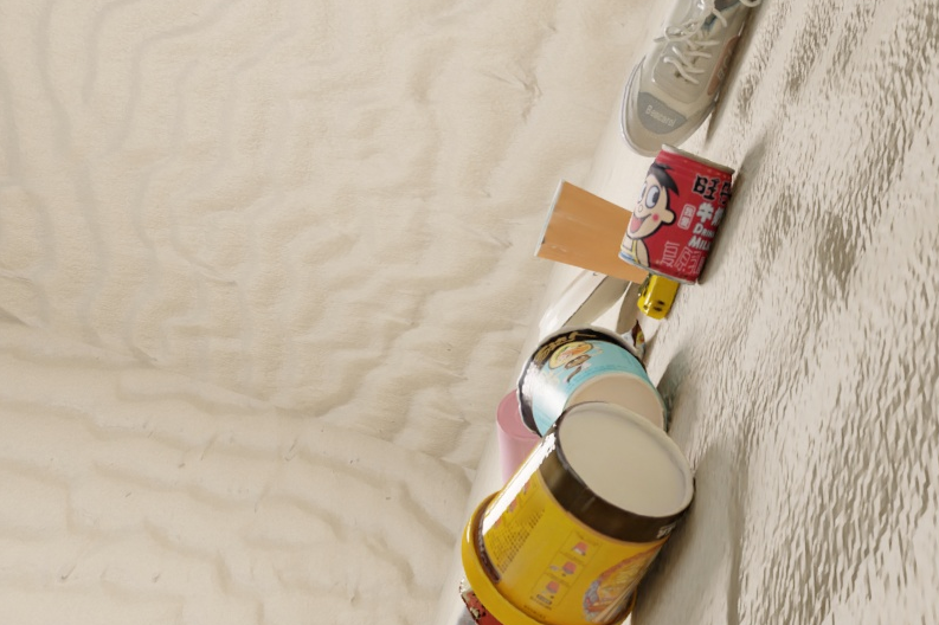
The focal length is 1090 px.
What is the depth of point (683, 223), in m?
0.81
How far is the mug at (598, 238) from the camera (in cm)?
105.5
